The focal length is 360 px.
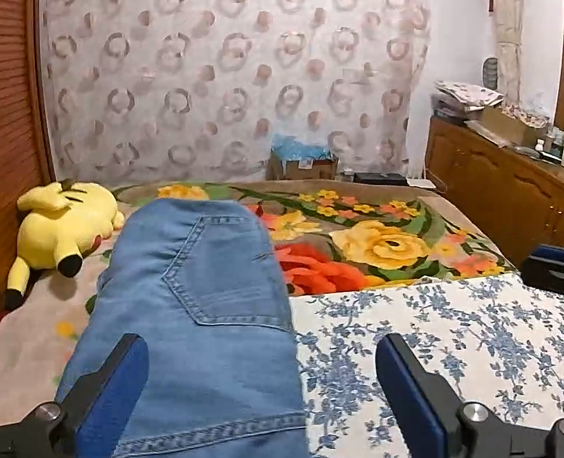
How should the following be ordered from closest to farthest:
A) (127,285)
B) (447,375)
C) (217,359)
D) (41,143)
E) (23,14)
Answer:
(217,359)
(127,285)
(447,375)
(23,14)
(41,143)

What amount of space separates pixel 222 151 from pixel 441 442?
201.7 centimetres

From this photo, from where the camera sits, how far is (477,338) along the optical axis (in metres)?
0.380

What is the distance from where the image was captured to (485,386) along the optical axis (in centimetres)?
31.4

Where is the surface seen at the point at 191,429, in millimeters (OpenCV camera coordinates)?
(-53, 121, 189)

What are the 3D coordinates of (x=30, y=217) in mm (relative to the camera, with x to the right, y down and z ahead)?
(-634, -37, 754)

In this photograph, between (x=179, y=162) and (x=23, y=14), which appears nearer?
(x=23, y=14)

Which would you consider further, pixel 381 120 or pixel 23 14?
pixel 381 120

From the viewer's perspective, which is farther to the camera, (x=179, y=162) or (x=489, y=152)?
(x=179, y=162)

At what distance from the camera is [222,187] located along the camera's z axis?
53.50 inches

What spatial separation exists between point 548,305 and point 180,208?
54.3 cm

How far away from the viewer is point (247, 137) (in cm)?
198.7

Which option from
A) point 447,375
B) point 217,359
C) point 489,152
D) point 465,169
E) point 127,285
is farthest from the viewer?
point 465,169

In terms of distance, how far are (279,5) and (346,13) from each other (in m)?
0.375

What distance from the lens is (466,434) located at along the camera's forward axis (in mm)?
67

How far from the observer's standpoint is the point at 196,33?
5.468ft

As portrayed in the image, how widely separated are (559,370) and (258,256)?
398 mm

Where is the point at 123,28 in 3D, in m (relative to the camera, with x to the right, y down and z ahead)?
(-0.808, -1.074, 1.553)

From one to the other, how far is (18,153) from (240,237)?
829 mm

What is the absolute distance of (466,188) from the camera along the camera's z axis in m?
1.870

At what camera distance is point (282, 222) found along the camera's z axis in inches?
46.07

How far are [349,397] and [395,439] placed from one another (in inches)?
2.43

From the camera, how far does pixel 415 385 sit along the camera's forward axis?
8.6 cm
